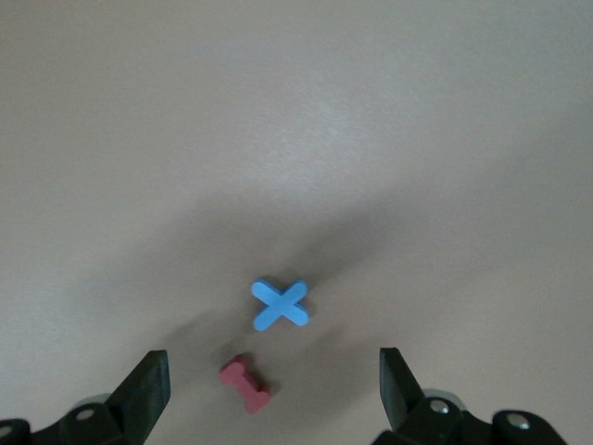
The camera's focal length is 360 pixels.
(1) To point the jaws dead-on at the blue cross seen at (282,305), how much should they move horizontally and vertically in the end effector's frame? Use centimetres. Just the number. Use signs: + is left and up.
Solution: [-0.2, +0.8]
(2) Along the gripper's pointing direction, would the blue cross seen at (282,305) lie beyond a 7 cm advance? Write 1 for yes and 0 for no.
Solution: 0
